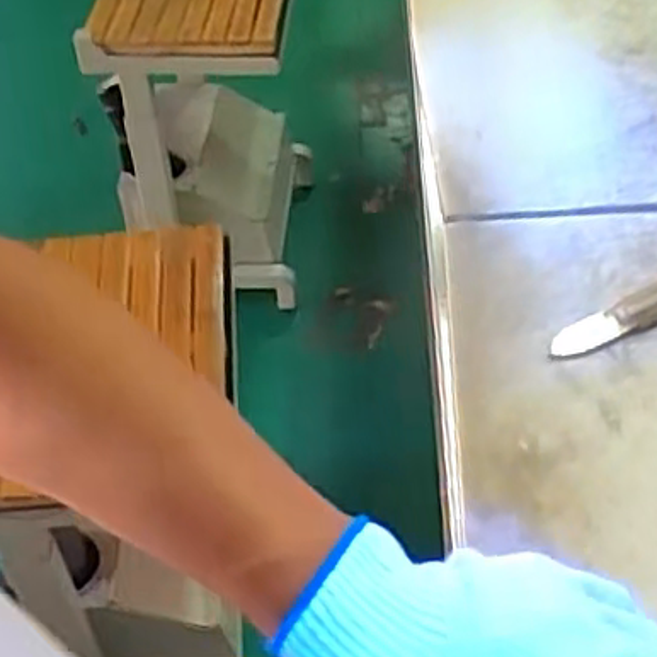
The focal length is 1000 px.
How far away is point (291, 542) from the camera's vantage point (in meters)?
0.400

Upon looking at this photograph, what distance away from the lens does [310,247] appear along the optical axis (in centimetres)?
190.8

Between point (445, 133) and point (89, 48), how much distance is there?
0.766m

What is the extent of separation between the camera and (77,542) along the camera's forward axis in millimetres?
1094

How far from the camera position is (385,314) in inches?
69.28

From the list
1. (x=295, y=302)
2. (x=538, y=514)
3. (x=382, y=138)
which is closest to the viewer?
(x=538, y=514)

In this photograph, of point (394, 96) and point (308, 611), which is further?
point (394, 96)

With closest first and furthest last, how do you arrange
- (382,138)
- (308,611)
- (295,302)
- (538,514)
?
1. (308,611)
2. (538,514)
3. (295,302)
4. (382,138)

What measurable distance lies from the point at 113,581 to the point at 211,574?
745mm

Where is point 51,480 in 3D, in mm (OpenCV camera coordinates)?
(-123, 68, 439)

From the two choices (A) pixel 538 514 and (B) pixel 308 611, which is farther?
(A) pixel 538 514

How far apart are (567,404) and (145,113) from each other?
1097 mm

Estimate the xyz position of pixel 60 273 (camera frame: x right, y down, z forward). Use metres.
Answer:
(-0.121, -0.025, 0.447)

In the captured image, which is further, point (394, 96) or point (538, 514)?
point (394, 96)

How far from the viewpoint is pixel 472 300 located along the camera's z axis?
69.8cm

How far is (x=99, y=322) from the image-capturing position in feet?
1.430

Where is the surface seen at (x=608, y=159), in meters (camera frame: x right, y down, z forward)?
(0.214, -0.129, 0.779)

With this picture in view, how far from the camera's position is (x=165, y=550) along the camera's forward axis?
0.422 meters

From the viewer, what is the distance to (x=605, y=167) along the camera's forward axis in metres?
0.773

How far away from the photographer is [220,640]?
3.695ft

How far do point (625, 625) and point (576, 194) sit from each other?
1.391ft

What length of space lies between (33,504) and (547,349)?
501 mm

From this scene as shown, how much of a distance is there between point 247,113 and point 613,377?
1316mm
